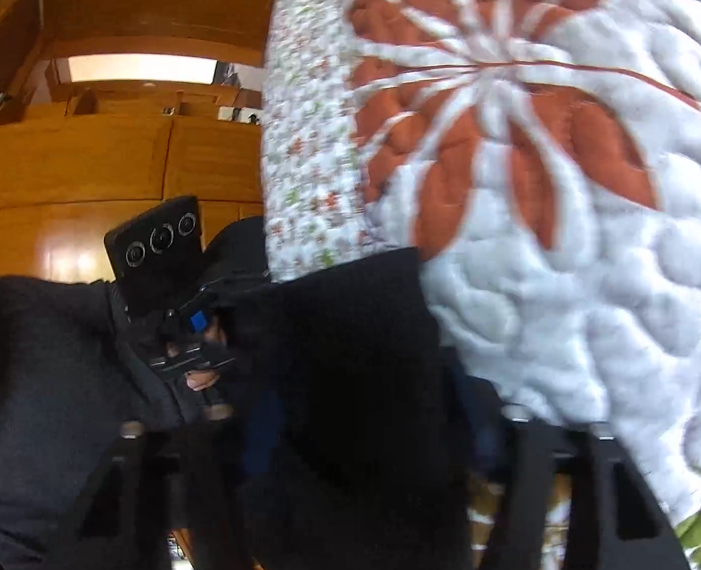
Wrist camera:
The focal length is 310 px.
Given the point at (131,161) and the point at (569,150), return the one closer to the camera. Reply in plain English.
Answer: Depth-wise, of the point at (131,161) and the point at (569,150), the nearer is the point at (569,150).
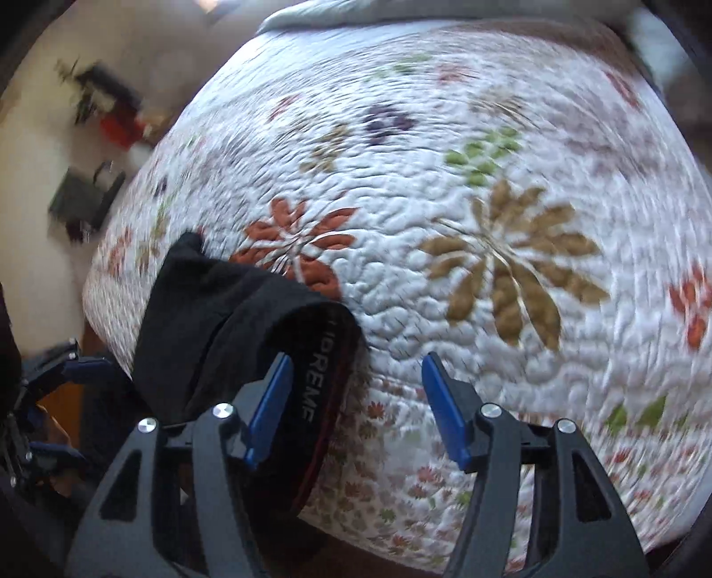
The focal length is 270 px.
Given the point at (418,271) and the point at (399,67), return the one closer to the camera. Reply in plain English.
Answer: Depth-wise, of the point at (418,271) and the point at (399,67), the nearer is the point at (418,271).
